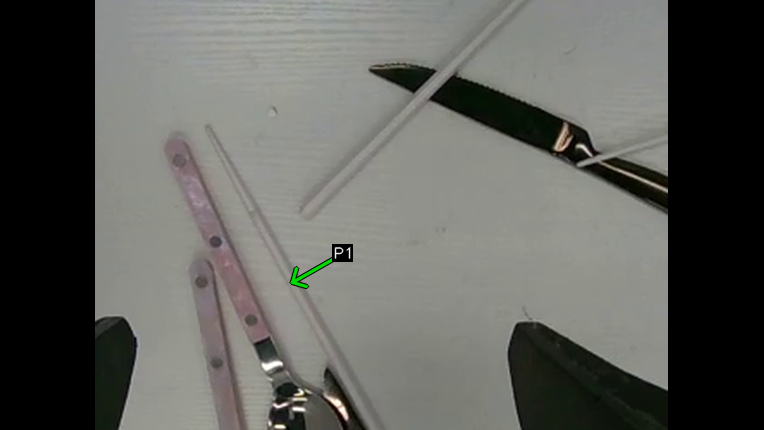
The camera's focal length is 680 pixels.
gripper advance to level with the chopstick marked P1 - 140 mm
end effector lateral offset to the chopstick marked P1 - 24 mm to the left
